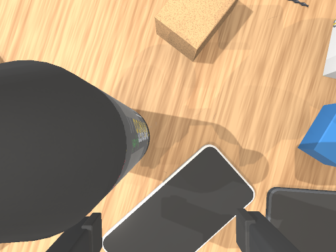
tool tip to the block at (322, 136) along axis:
2.5 in
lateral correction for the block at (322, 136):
right by 5.8 in
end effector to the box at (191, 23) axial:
2.4 in
